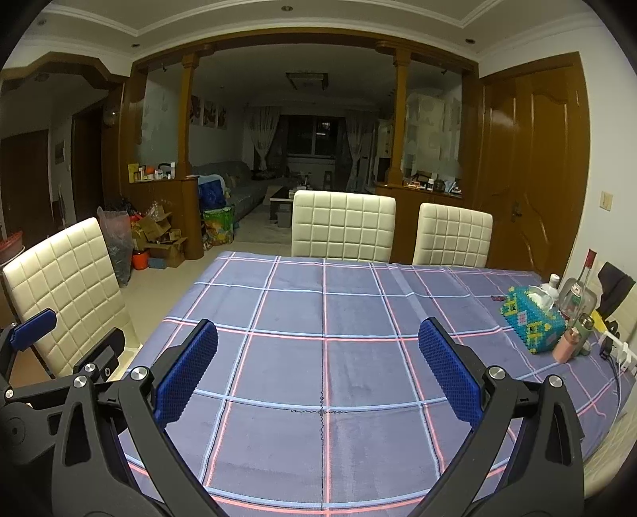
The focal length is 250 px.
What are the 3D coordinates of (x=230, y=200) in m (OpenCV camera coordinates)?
(-1.286, -0.804, 3.397)

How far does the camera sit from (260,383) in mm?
354

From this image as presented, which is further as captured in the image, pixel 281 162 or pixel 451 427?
pixel 281 162

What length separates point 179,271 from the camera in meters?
2.16

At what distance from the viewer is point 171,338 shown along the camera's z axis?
16.33 inches

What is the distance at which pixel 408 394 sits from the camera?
34.4cm

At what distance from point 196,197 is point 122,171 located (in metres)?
1.00

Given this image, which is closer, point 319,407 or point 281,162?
point 319,407

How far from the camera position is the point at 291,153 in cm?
521.6

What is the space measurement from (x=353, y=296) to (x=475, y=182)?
6.690 ft

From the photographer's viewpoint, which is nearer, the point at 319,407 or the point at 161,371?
the point at 161,371

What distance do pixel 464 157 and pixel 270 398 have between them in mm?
2594

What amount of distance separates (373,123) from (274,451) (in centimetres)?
579.8

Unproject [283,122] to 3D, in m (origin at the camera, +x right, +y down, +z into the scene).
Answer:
(-0.787, -3.020, 4.988)

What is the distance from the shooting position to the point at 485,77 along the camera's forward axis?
141.1 centimetres

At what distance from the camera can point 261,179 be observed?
5.46 m

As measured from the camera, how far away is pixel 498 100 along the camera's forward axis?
4.449 ft
